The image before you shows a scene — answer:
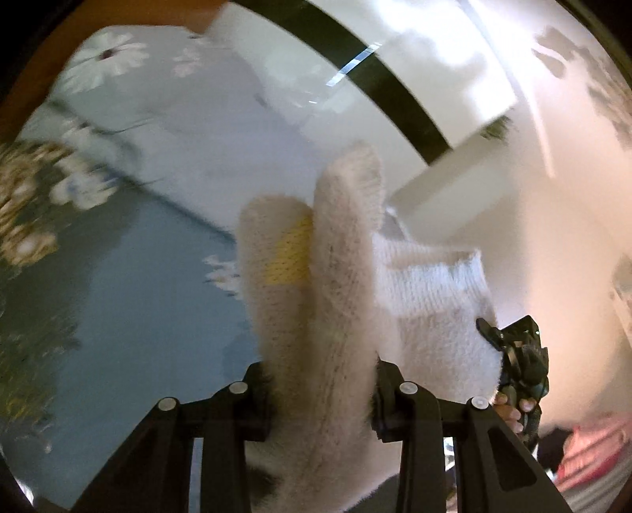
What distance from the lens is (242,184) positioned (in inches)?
24.62

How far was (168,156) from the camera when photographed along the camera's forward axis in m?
0.402

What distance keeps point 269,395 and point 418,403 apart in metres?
0.054

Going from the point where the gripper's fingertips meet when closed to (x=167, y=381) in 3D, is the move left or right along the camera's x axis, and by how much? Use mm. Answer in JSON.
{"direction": "left", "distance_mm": 220}

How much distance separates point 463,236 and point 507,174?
1.018 meters

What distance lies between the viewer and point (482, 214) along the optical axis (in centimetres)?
248.2

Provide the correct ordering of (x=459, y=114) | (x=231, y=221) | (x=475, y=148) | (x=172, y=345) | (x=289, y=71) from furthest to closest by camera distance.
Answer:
(x=475, y=148)
(x=459, y=114)
(x=289, y=71)
(x=231, y=221)
(x=172, y=345)

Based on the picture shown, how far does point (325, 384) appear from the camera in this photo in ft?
0.262

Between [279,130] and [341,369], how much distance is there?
1304mm

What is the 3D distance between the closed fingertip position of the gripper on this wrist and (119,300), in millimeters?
346

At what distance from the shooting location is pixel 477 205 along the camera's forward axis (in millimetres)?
2471

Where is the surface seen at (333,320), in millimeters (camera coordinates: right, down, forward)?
(6, 17, 88)

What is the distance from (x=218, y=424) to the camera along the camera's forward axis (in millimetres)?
61

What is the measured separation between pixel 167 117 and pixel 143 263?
1.538 feet

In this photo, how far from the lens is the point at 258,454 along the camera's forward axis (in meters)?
0.080

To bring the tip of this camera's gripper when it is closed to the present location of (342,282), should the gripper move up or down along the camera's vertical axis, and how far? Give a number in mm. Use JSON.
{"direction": "up", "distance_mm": 32}

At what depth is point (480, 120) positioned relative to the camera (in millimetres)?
1396

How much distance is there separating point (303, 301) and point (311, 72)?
1733 millimetres

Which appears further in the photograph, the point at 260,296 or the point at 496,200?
the point at 496,200

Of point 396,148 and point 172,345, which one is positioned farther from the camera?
point 396,148

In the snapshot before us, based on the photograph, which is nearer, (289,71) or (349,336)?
(349,336)

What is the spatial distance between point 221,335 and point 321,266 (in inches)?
14.29

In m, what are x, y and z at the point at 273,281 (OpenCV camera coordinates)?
(-0.019, 0.003, 0.102)

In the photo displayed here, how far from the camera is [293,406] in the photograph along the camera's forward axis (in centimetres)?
8.1

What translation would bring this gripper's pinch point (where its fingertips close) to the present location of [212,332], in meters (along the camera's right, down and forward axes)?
(-0.183, 0.064, 0.254)

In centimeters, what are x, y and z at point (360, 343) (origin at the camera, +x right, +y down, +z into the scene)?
(1.5, 2.5, 8.7)

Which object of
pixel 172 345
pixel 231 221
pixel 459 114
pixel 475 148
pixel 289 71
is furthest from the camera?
pixel 475 148
